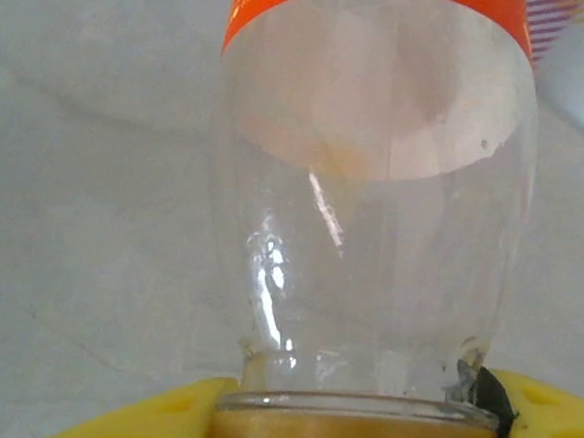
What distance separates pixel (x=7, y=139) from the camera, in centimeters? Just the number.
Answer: 39.0
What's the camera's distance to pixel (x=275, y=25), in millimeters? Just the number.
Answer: 94
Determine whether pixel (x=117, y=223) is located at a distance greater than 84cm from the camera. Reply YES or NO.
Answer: NO
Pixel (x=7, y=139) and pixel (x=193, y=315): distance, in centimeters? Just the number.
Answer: 18.0
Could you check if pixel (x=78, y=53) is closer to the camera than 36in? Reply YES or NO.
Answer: YES
